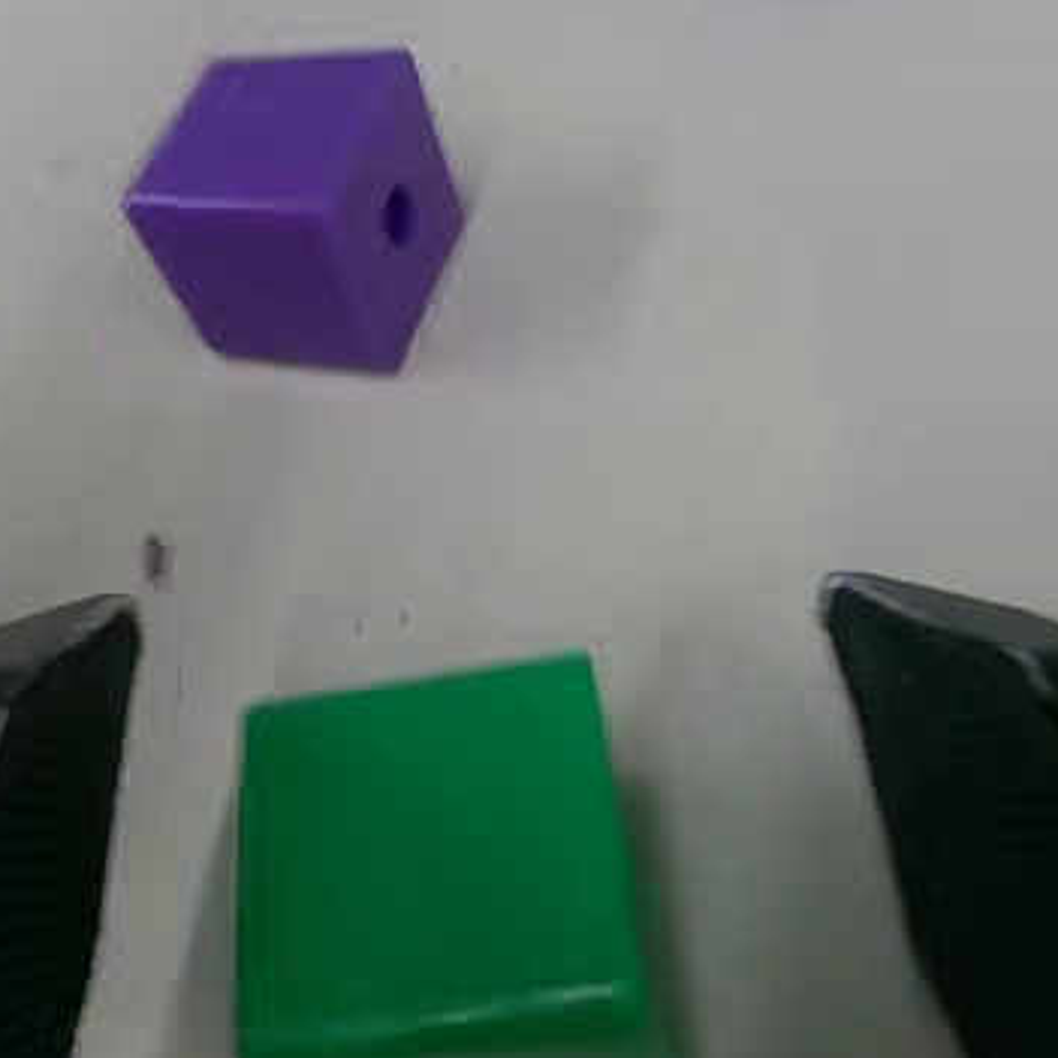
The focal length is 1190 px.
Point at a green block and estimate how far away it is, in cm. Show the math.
Pixel: (438, 863)
Edges: (237, 930), (634, 873)
Size in the image = sqrt((634 - 237)^2 + (930 - 873)^2) = 401 px
Actual size ≈ 3.1 cm
Distance = focal length * actual size / size in the image = 1190 * 3.1 / 401 = 9.2 cm
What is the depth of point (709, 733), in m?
0.11
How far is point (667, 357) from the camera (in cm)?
14.5
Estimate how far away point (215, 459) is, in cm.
16.1
